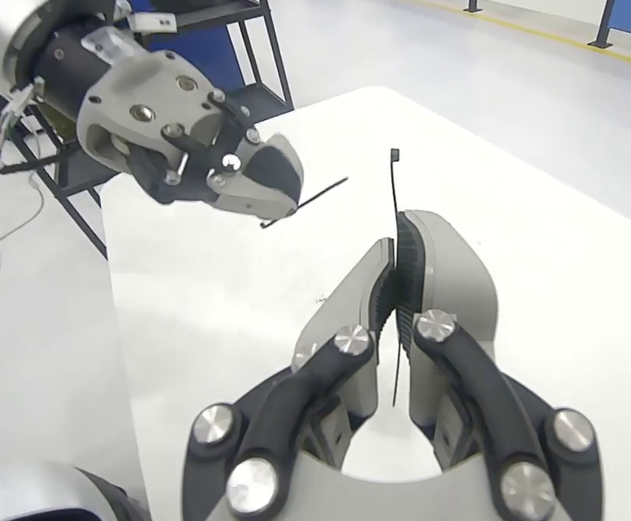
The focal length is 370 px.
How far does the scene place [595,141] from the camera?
1.615 metres

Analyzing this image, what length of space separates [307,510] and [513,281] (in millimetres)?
406

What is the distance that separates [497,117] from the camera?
1.941 meters

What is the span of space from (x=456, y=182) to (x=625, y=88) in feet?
7.753

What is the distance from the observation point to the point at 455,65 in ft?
8.285

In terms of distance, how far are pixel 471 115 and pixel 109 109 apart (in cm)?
222.0

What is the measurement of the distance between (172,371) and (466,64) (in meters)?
2.917

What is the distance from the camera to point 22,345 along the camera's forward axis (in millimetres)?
1458

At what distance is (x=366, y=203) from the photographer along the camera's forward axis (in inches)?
21.29

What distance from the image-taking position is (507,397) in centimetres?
6.8

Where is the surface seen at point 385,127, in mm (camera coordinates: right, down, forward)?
(140, -255, 685)

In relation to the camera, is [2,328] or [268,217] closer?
[268,217]

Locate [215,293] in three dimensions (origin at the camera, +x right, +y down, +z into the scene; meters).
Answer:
(-0.115, 0.039, 0.479)

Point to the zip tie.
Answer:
[393,187]

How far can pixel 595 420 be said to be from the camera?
0.929 ft

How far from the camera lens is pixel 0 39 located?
19.0cm

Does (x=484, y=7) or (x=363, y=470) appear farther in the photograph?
(x=484, y=7)

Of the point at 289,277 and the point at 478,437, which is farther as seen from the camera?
the point at 289,277
